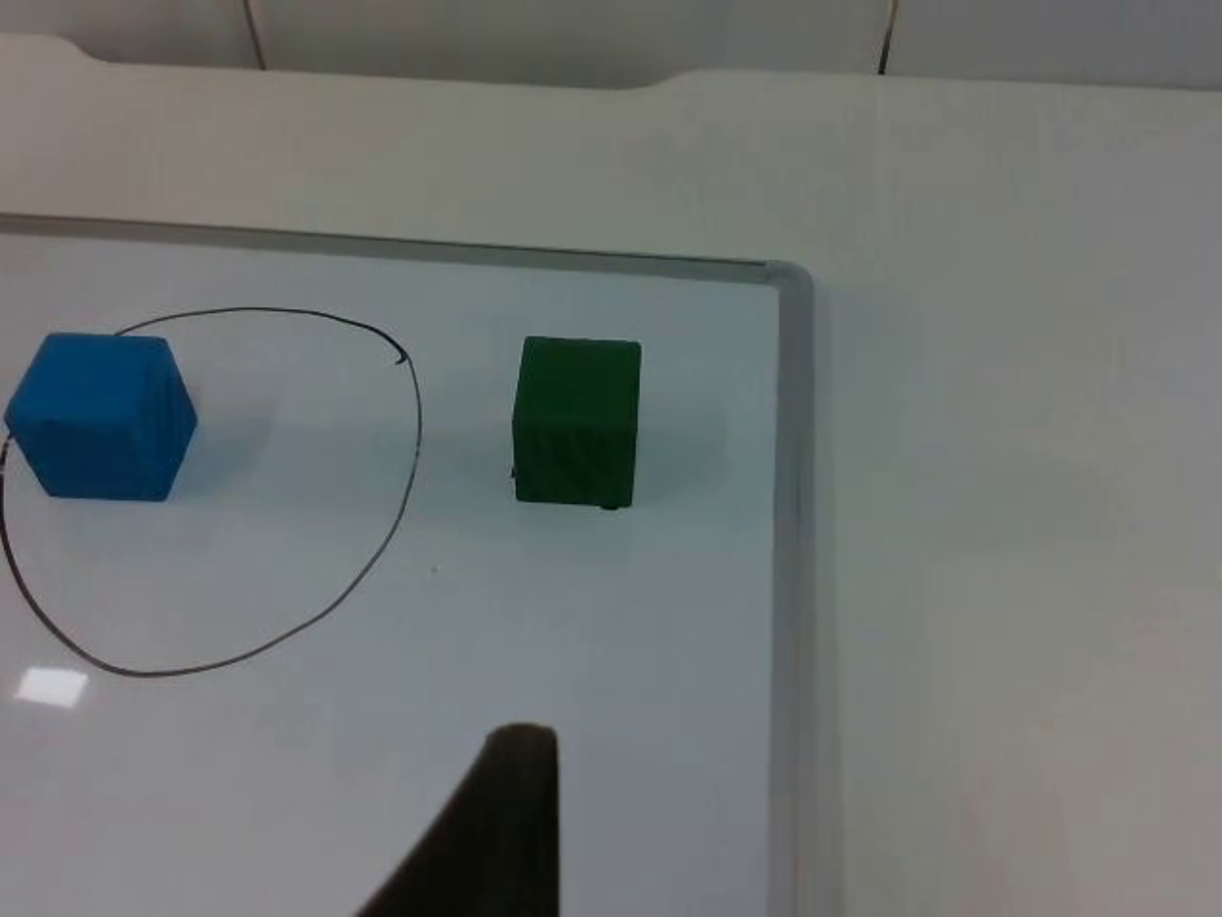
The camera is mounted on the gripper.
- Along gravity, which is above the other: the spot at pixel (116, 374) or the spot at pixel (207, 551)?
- the spot at pixel (116, 374)
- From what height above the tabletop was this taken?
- 0.370 m
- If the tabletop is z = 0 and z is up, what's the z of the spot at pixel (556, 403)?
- 0.055 m
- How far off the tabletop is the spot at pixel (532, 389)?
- 0.055 m
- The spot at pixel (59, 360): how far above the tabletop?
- 0.055 m
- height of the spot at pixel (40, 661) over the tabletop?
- 0.000 m
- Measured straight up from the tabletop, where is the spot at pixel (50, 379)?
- 0.055 m
